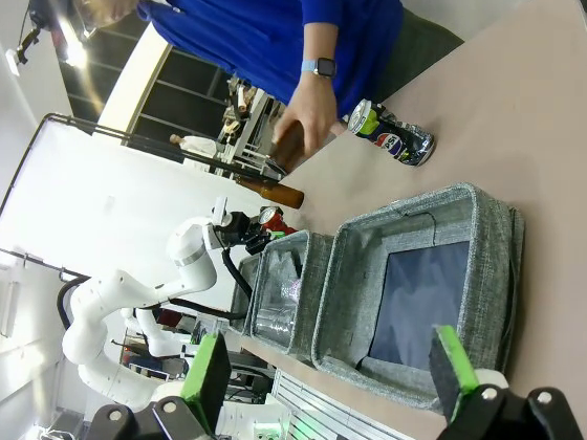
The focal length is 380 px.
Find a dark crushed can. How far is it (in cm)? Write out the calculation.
Position in the image: (392, 135)
Edges: (354, 110), (429, 156)
Size in the image = sqrt((429 - 354)^2 + (156 - 110)^2) = 88 px
Physical size ≈ 13.4 cm
Distance = focal length * physical size / size in the image = 380 * 13.4 / 88 = 57.9 cm
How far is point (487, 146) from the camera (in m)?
0.446
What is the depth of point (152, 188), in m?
2.165
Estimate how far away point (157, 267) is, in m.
2.045
